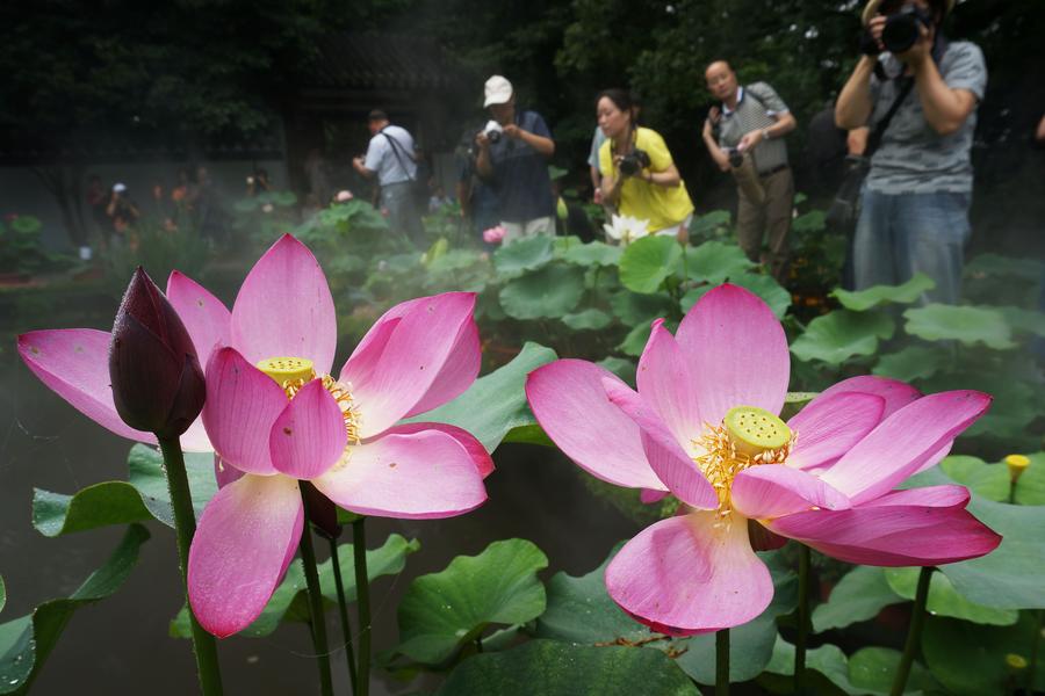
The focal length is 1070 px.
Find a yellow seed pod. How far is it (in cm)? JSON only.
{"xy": [755, 429], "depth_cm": 51.7}
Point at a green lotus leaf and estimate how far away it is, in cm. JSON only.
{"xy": [123, 497], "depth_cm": 56.5}
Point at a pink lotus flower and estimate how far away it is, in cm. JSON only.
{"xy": [297, 417], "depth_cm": 44.1}
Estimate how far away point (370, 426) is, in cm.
51.7
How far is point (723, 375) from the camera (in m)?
0.545
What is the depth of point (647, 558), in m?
0.461
